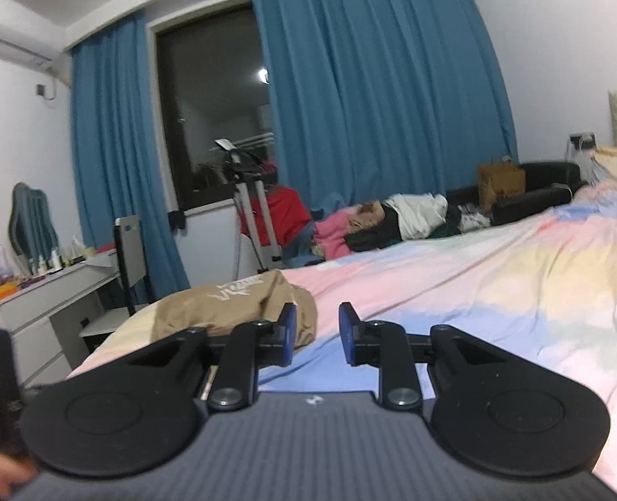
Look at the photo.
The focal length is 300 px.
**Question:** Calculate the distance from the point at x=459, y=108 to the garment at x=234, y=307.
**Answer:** The distance is about 1.88 metres.

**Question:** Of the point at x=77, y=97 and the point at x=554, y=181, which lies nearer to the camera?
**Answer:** The point at x=554, y=181 is nearer the lens.

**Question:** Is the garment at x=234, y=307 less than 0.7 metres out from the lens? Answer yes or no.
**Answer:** Yes

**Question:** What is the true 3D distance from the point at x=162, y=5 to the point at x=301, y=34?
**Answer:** Close to 1.07 metres.

